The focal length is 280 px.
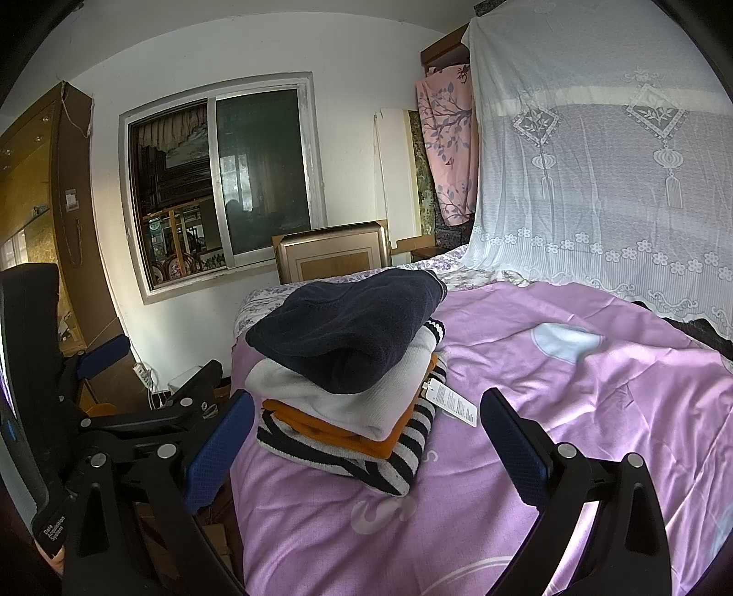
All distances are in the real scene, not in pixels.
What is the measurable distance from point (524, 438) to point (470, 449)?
26.1 centimetres

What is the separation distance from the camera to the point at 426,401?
33.8 centimetres

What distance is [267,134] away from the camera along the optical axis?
129.9cm

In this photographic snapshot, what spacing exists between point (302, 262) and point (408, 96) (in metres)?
1.23

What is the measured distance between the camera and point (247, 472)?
0.950ft

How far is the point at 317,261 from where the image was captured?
1.54 m

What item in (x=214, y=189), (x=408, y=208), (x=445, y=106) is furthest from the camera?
(x=408, y=208)

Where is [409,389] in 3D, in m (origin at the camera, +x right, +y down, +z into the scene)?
(0.039, 0.074, 0.263)

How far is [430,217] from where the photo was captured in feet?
5.53

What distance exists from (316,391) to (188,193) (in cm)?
180.2

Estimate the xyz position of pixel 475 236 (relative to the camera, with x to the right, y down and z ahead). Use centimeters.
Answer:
(40.6, -28.6, 99.5)

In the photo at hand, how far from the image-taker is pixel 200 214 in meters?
1.49

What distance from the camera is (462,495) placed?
23.7cm

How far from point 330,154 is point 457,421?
1518 mm

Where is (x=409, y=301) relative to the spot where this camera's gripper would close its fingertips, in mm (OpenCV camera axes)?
(40, -47, 153)

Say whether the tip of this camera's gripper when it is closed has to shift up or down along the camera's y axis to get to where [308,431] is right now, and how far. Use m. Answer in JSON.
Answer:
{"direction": "down", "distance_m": 0.092}

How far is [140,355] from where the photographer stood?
1.30 m

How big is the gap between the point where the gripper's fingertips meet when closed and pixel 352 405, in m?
0.12

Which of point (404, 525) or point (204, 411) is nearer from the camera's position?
point (204, 411)

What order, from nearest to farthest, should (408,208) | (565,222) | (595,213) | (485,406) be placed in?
(485,406), (595,213), (565,222), (408,208)

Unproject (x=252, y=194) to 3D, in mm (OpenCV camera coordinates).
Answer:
(-661, -669, 1408)

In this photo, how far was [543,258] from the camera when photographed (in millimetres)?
787

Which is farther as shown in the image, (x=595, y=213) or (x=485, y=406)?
(x=595, y=213)

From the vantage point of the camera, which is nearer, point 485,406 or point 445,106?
point 485,406

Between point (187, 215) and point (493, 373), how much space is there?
1855 millimetres

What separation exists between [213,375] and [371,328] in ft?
0.41

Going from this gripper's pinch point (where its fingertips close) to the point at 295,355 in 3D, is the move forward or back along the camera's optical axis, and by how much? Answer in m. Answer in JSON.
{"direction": "forward", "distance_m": 0.112}
